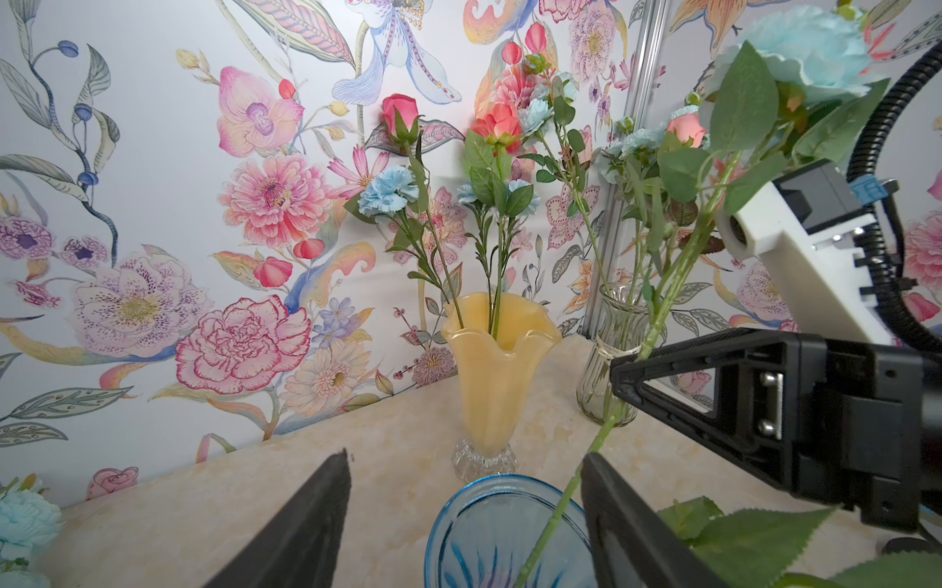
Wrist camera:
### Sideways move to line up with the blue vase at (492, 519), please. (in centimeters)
1.5 right

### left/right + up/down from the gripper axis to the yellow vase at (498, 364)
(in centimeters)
3.4 right / 13.9 down

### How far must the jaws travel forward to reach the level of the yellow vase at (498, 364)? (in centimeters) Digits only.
21.6

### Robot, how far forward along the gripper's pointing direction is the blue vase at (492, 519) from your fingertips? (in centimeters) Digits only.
5.4

